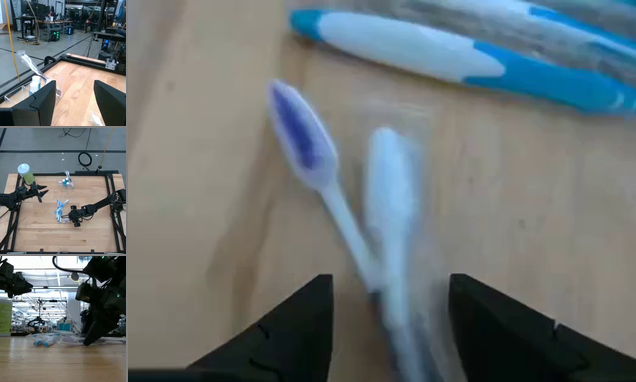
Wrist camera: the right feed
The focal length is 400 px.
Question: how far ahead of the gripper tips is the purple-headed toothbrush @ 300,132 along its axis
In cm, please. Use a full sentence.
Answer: Along the tool axis, the purple-headed toothbrush @ 300,132 sits beyond the tool tip by 2.0 centimeters.

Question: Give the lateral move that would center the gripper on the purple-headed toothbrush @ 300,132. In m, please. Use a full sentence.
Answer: The lateral shift required before the jaws line up with the purple-headed toothbrush @ 300,132 is 0.026 meters left.

